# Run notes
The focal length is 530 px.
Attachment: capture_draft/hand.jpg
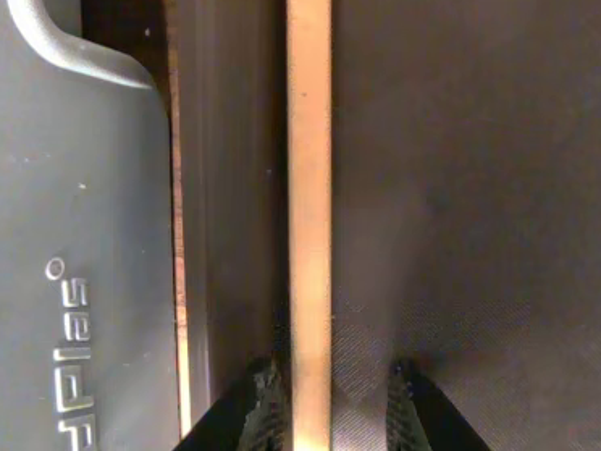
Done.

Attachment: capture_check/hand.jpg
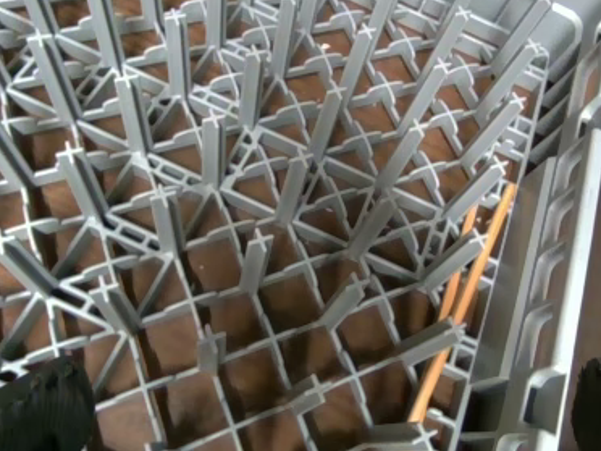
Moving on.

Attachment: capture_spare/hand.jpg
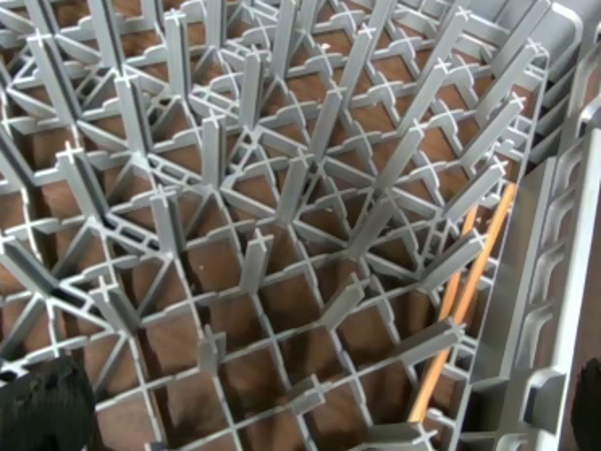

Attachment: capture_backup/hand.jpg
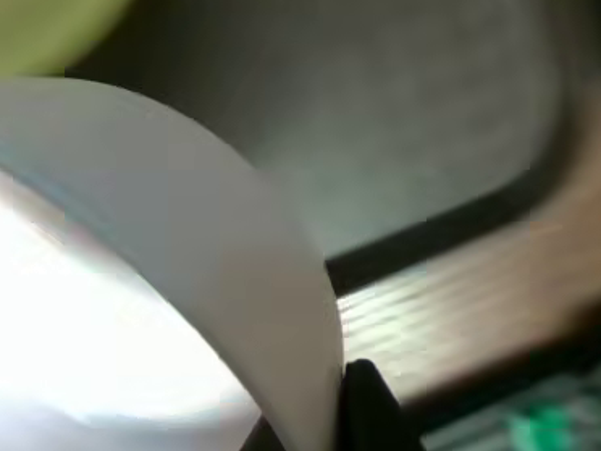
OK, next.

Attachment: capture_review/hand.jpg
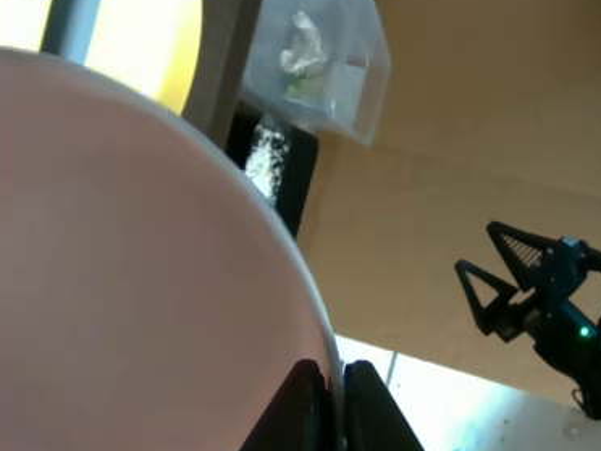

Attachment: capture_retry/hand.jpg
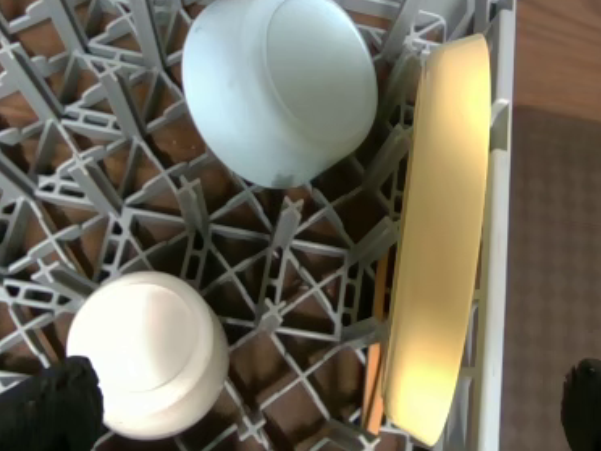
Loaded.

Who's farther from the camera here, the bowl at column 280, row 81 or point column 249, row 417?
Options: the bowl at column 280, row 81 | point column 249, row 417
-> point column 249, row 417
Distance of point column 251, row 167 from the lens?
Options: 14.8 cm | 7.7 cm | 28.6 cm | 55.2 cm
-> 28.6 cm
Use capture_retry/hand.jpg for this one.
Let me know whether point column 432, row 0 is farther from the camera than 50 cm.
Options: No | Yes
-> No
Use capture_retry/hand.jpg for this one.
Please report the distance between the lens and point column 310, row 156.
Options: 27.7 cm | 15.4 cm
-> 27.7 cm
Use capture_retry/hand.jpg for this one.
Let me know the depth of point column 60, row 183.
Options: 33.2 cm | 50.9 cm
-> 33.2 cm
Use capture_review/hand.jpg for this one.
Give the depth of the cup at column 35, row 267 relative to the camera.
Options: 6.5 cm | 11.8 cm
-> 11.8 cm
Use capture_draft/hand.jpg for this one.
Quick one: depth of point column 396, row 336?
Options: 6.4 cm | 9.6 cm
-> 9.6 cm
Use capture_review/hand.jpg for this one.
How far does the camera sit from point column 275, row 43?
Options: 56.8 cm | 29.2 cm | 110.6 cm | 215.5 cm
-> 56.8 cm
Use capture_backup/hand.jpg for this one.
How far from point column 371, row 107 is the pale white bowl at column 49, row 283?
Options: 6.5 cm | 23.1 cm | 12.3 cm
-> 12.3 cm
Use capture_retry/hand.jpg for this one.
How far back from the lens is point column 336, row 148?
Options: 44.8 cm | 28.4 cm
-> 28.4 cm
